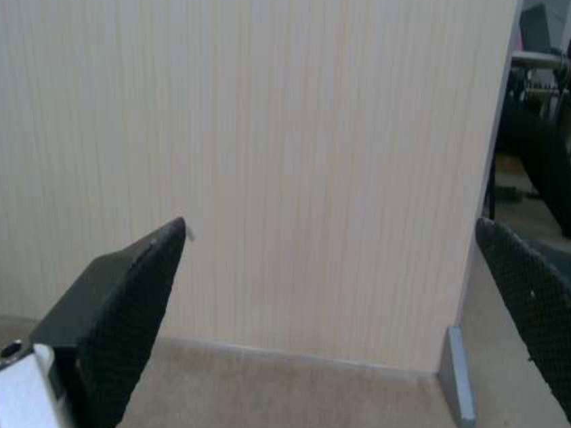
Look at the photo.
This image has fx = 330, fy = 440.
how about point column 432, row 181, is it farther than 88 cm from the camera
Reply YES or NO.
NO
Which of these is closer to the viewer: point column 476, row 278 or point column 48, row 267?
Point column 48, row 267
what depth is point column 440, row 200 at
Approximately 64.0 cm
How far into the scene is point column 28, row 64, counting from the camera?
Approximately 66.9 cm
